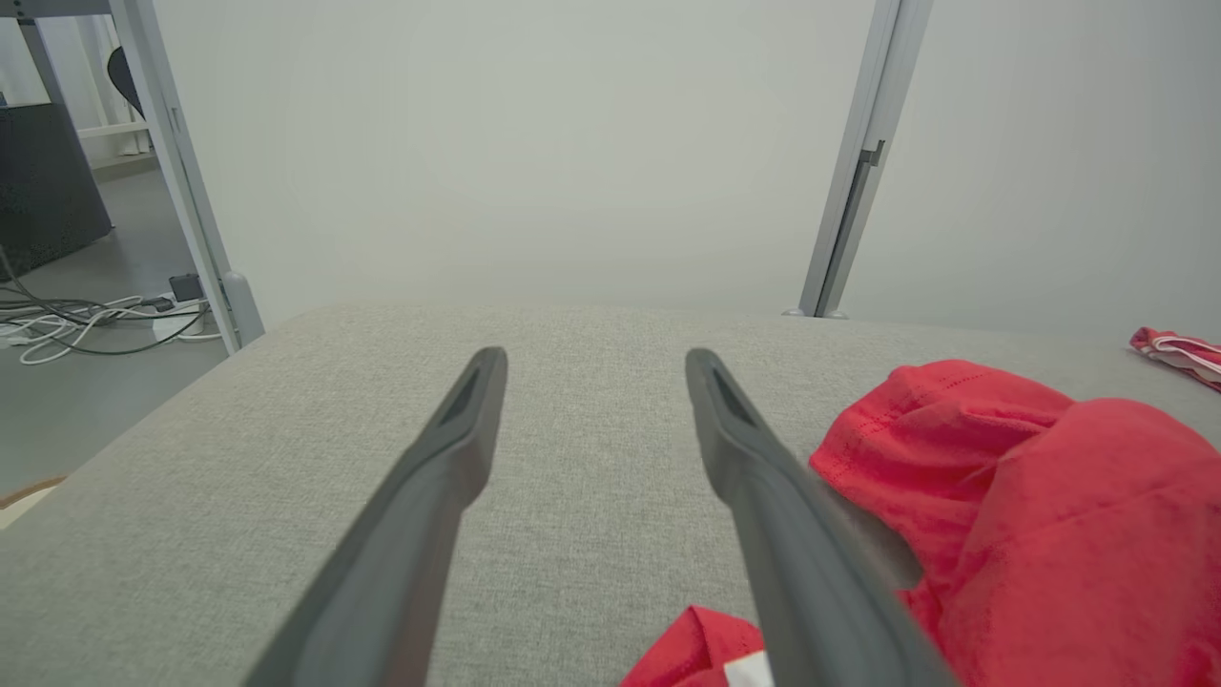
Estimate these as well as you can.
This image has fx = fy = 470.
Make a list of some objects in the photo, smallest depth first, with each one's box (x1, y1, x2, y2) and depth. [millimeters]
1. white cable: [5, 296, 220, 366]; 1081 mm
2. black power adapter: [169, 273, 204, 303]; 1147 mm

